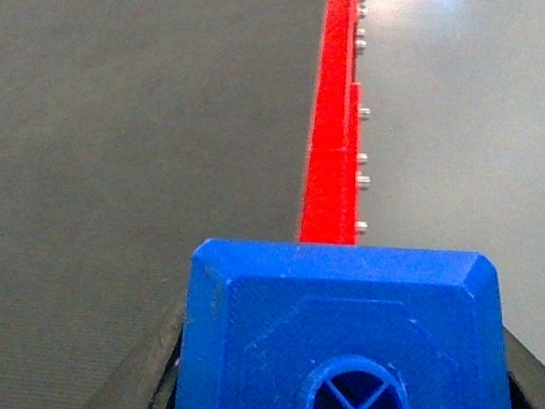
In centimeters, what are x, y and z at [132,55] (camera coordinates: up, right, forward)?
(15.3, -14.4, 55.3)

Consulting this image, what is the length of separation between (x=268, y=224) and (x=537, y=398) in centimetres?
30.9

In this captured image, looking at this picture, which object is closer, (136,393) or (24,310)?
(136,393)

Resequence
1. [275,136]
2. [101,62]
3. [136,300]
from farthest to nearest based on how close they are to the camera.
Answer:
[101,62] > [275,136] > [136,300]

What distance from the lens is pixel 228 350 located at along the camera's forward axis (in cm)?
6.8

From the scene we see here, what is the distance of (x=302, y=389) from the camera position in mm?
68

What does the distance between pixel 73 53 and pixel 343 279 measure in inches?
22.36

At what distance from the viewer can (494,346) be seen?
0.234ft

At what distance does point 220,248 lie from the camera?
0.259 feet

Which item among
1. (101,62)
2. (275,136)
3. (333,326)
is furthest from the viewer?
(101,62)

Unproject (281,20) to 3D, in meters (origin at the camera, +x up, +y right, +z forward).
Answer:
(0.202, 0.010, 0.585)

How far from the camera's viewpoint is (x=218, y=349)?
6.9 centimetres

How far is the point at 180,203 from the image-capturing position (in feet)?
1.30

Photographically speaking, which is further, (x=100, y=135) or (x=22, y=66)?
(x=22, y=66)

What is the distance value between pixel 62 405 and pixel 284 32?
41.6 centimetres

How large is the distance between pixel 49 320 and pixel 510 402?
314mm

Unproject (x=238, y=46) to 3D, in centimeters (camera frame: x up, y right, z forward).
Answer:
(16.4, -3.5, 55.3)

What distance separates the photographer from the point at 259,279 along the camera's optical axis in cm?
7.0

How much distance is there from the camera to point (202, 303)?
73 millimetres

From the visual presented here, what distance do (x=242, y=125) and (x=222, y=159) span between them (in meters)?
0.04

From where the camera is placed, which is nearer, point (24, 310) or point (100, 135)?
point (24, 310)

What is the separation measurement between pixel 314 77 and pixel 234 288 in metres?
0.46

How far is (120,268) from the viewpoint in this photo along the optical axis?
0.36m
